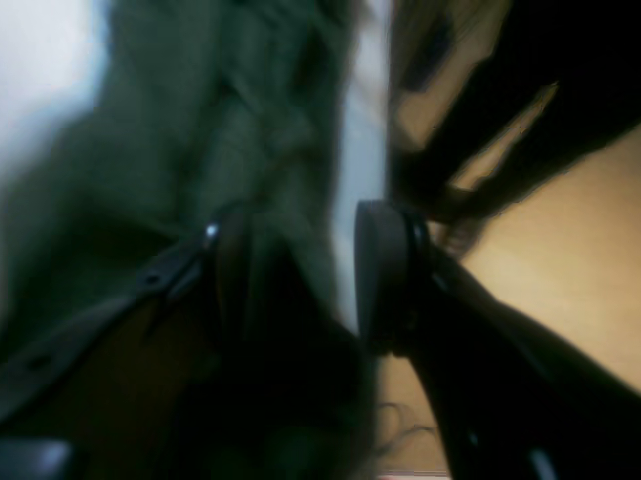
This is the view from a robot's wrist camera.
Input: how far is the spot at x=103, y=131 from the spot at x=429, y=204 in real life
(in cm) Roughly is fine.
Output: 107 centimeters
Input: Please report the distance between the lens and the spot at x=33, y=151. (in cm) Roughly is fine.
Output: 21 centimeters
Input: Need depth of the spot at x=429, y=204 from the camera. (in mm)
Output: 1169 millimeters
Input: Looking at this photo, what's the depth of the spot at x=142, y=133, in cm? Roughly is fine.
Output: 21 centimeters
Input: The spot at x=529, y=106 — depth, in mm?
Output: 811 millimeters
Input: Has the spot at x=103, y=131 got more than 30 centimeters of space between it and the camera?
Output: no
